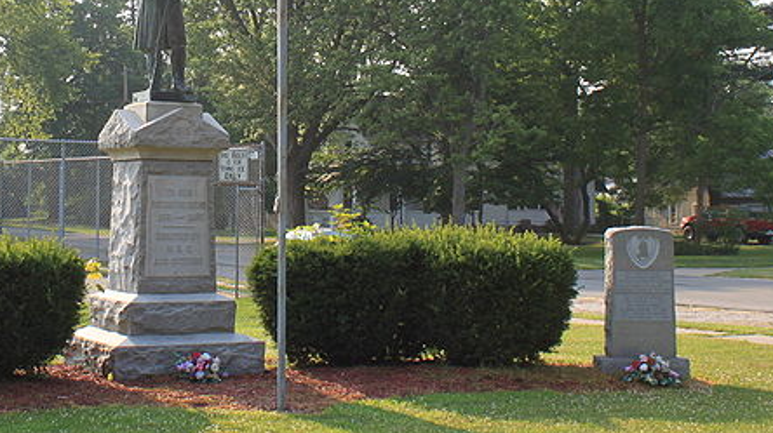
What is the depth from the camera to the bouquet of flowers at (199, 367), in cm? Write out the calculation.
Edge pixels: (176, 367), (221, 367)
Actual size parallel to the image plane ≈ 40.1 cm
Apparent size = 221 − 176 = 45 px
Focal length ≈ 1240 px
Depth = focal length × actual size ÷ apparent size = 1240 × 40.1 ÷ 45 = 1105.0 cm
